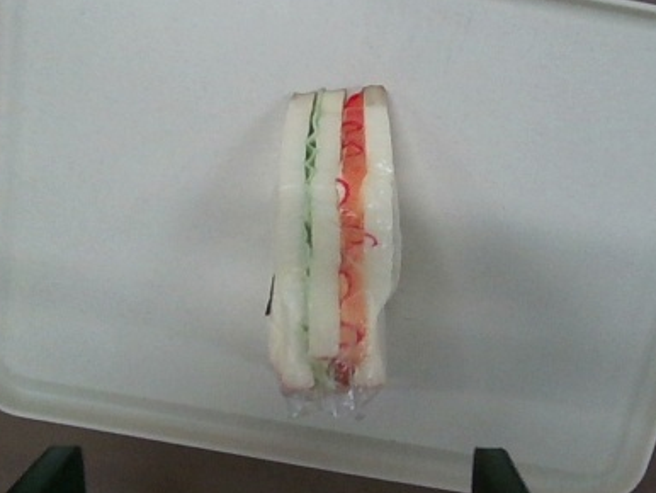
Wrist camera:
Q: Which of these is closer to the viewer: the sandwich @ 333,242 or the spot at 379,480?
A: The sandwich @ 333,242 is closer to the camera.
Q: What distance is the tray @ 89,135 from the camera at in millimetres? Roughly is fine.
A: Somewhere near 333 mm.
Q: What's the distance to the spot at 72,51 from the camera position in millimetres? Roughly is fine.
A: Around 323 mm.
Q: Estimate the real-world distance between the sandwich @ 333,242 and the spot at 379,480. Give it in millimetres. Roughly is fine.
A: About 179 mm.
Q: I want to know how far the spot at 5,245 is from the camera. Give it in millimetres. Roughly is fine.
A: The spot at 5,245 sits about 349 mm away.
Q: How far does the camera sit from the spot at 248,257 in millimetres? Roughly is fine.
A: The spot at 248,257 sits about 345 mm away.
